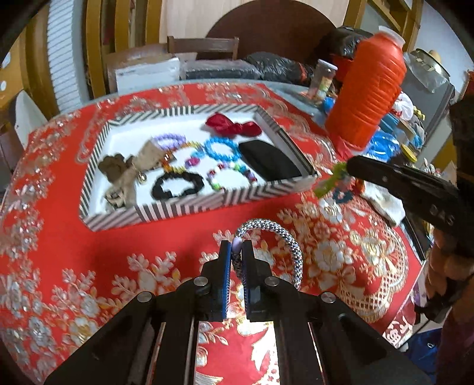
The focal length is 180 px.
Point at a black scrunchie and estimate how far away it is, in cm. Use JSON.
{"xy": [158, 194], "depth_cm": 22.1}
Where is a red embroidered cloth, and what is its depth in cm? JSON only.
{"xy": [352, 249], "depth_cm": 22.5}
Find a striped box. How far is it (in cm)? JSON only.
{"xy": [173, 207], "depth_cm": 19.6}
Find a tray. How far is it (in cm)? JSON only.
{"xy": [124, 135], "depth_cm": 29.5}
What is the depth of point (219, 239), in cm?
20.9
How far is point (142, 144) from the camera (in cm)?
28.6
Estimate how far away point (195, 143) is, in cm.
29.7
